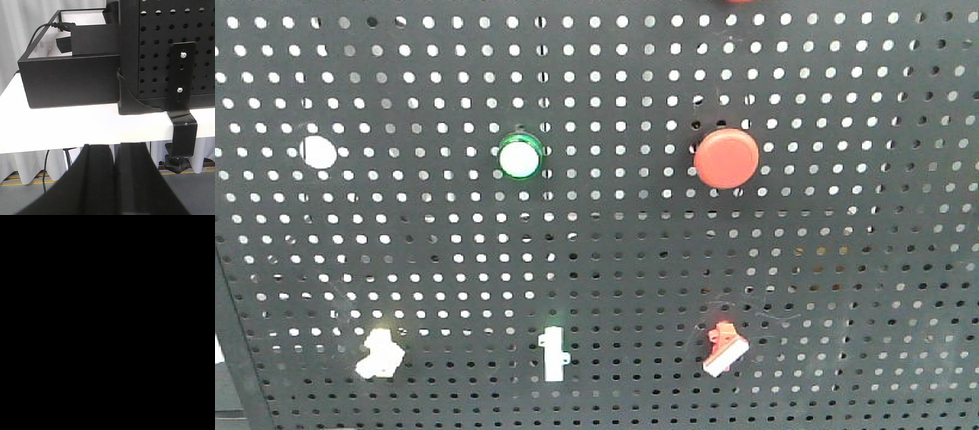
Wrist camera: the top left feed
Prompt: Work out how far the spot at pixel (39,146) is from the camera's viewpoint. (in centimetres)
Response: ~30.6 cm

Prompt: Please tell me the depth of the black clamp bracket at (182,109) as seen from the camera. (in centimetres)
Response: ~31.4 cm

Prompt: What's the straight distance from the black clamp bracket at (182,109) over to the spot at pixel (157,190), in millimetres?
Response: ~251 mm

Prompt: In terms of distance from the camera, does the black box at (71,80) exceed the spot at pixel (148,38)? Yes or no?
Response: yes

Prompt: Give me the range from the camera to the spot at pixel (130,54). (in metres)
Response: ~0.276 m

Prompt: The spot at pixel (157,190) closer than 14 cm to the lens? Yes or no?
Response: yes

